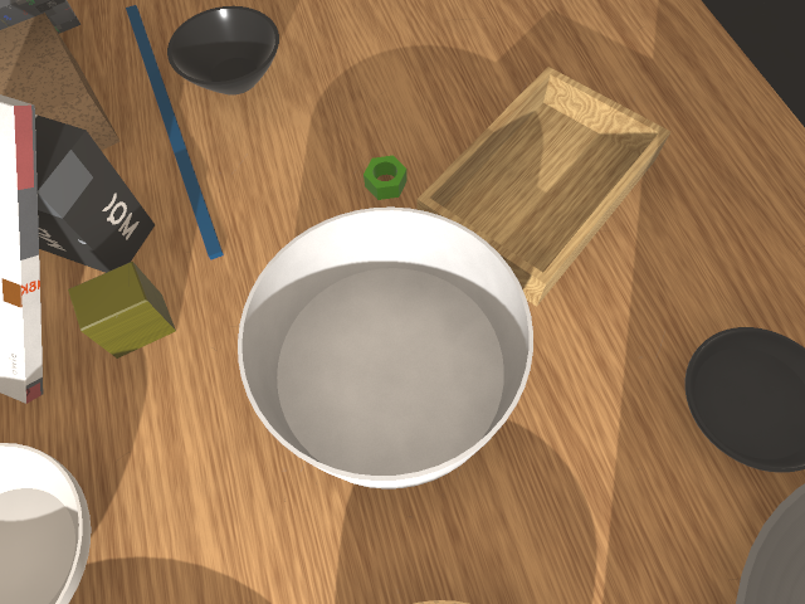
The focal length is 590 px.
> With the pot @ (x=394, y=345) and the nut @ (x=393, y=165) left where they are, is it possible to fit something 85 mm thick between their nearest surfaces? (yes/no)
No
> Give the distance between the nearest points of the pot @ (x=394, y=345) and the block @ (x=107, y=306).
Approximately 63 mm
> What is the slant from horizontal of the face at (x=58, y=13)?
Approximately 47°
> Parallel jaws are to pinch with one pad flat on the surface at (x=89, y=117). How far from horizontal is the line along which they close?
Approximately 0°
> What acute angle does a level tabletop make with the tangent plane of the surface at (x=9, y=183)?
Approximately 48°
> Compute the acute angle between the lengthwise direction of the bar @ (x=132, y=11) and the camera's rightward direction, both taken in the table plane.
Approximately 66°
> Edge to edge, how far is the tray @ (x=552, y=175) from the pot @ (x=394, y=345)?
Approximately 18 mm
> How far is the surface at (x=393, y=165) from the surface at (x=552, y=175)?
Approximately 110 mm
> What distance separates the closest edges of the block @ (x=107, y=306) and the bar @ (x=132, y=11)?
Approximately 37 mm
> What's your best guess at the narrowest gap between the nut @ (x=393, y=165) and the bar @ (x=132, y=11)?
Approximately 105 mm
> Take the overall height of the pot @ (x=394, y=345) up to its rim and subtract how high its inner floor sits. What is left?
Approximately 56 mm
